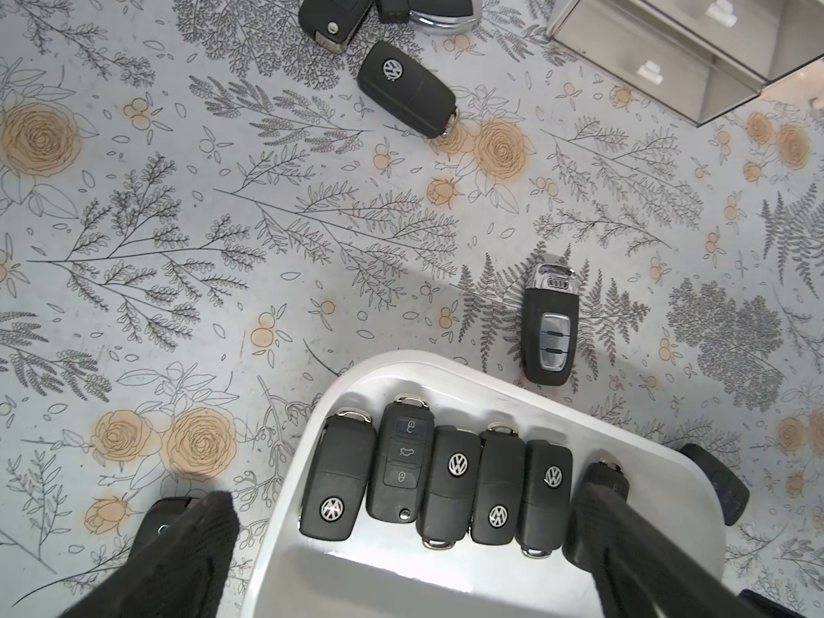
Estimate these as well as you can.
Input: how far is the hand from the car key seen at (443, 521) at the finger tips
(Unit: centimeters) Round it.
Output: About 14 cm straight-line.
Input: Is the fob seen at (397, 486) positioned less than 10 cm from the arm's fingertips?
Output: no
